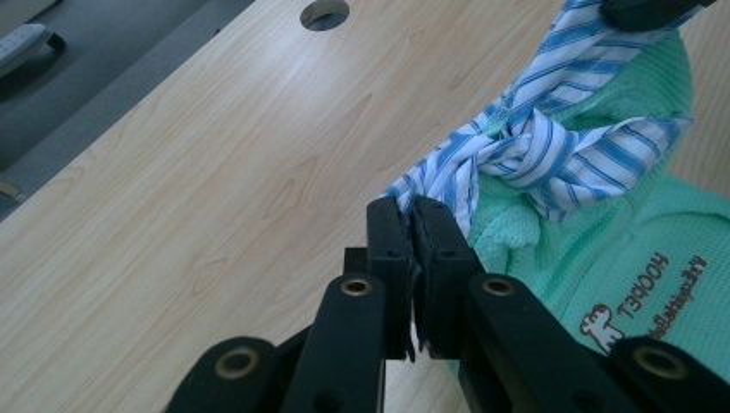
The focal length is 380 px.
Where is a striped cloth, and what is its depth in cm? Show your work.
Pixel: (574, 167)
Endpoints: (515, 80), (627, 188)
Size in pixels = sqrt((627 - 515)^2 + (188 - 80)^2) = 156 px
Real size: about 4.4 cm
Distance from the camera = focal length * real size / size in pixels = 380 * 4.4 / 156 = 10.7 cm
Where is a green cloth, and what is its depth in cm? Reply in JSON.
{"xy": [624, 267], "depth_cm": 20.8}
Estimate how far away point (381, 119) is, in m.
0.293
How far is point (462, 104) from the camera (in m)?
0.288
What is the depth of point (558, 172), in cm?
10.3
